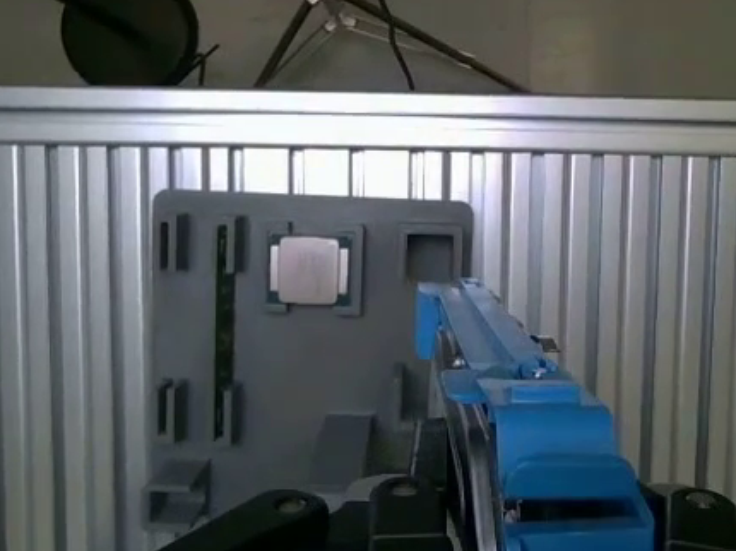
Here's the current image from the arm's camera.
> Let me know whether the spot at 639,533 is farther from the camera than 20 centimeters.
no
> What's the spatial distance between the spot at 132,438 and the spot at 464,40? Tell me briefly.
Estimated: 97.4 centimeters.
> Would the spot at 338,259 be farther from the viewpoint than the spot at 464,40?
no
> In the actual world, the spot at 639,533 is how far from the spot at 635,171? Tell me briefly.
38.0 centimeters or so.
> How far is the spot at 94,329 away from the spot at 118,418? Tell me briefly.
roughly 6.3 centimeters
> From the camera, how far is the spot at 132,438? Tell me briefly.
Somewhere near 47.3 centimeters.
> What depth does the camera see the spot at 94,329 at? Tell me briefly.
Somewhere near 46.5 centimeters.
